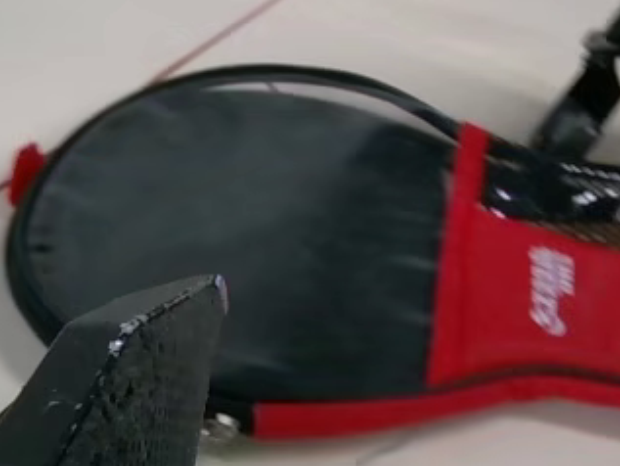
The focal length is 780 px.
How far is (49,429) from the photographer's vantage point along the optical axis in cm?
6.6

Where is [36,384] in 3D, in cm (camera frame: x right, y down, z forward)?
(-2.4, 1.4, 7.2)

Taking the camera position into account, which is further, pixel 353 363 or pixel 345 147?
pixel 345 147

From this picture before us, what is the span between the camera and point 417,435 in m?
0.249

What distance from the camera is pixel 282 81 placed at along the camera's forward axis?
1.245 feet

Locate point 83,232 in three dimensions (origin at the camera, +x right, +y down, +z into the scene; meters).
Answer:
(-0.080, 0.000, 0.291)

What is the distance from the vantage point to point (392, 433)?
24.9 centimetres

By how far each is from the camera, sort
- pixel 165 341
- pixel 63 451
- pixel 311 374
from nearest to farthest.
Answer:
1. pixel 63 451
2. pixel 165 341
3. pixel 311 374

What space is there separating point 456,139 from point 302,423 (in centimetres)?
16.7

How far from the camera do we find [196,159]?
0.327 metres

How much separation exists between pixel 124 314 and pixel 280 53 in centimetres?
34.2

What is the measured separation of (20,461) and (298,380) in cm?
18.8

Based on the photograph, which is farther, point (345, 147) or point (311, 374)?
point (345, 147)

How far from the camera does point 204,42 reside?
0.412 meters

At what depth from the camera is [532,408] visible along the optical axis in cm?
26.1

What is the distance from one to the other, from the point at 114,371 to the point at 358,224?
0.238 m

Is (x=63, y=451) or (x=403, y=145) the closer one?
(x=63, y=451)

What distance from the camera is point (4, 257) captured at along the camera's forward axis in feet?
0.929

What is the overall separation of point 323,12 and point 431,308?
0.234 m

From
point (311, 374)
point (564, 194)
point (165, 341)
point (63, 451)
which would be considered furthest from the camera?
point (564, 194)

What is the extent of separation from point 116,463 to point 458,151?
0.943 ft

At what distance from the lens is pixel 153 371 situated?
81 millimetres

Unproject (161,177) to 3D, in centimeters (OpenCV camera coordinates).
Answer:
(-5.7, -2.2, 31.7)
